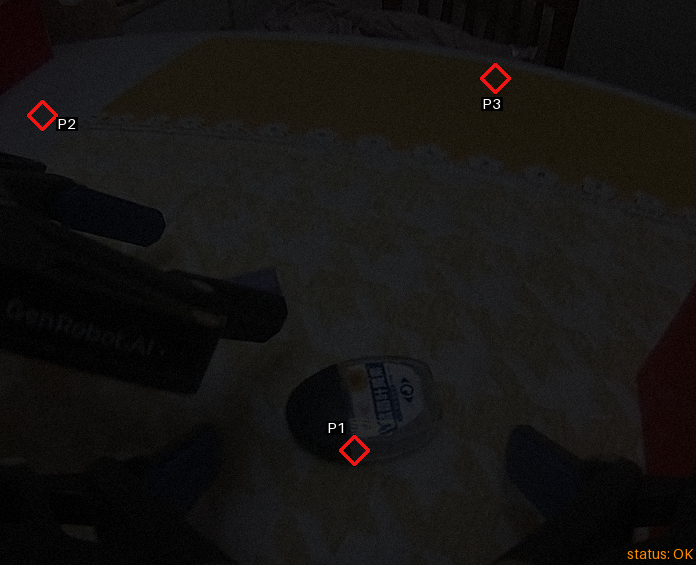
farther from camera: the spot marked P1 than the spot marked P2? no
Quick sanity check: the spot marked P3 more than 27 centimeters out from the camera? yes
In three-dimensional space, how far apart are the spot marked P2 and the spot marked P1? Approximately 44.8 centimeters.
